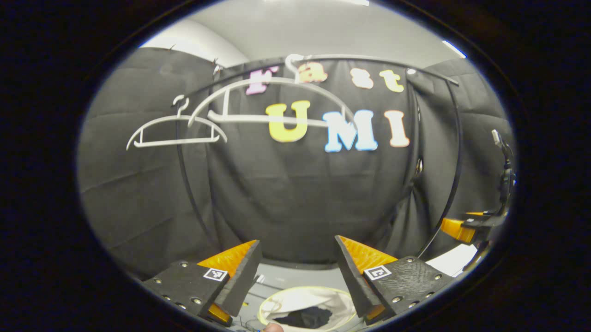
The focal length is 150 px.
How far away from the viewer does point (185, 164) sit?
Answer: 84.6cm
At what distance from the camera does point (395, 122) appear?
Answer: 80.4cm
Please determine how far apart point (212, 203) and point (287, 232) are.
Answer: 67.6cm
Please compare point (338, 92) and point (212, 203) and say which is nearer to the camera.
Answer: point (338, 92)
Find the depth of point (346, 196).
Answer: 94.4cm
